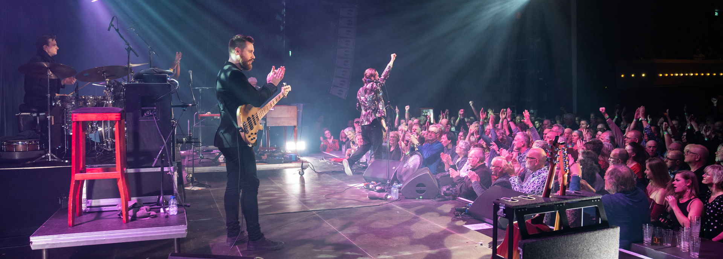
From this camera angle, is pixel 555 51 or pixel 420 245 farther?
pixel 555 51

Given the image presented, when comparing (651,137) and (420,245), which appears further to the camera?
(651,137)

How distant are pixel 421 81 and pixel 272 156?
551 centimetres

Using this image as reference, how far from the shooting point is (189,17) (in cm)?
1185

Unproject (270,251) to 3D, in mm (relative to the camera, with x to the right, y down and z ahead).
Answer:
(-754, 1009, 3508)

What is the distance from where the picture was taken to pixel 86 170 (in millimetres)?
3258

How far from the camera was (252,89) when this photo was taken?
11.1ft

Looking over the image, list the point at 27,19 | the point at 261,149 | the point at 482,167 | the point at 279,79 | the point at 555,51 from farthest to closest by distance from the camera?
the point at 555,51 > the point at 261,149 > the point at 27,19 > the point at 482,167 > the point at 279,79

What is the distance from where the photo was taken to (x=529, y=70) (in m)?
12.5

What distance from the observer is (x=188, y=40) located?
1199 centimetres

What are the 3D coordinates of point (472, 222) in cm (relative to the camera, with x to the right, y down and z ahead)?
(115, 96, 439)

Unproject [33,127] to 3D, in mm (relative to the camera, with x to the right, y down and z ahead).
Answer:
(-4786, -22, 6176)

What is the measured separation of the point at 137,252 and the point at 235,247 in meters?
0.77

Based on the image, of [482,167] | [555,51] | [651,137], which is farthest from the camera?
[555,51]

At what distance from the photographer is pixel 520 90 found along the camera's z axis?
1270 centimetres

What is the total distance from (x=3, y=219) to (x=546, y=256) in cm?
494

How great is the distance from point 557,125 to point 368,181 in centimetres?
297

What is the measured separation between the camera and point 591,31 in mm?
11930

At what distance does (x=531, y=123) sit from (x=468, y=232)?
3.24 metres

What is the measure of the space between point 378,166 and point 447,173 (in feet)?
3.76

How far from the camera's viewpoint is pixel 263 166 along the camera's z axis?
874cm

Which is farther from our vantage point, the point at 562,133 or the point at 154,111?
the point at 562,133

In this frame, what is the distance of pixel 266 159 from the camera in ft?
30.0
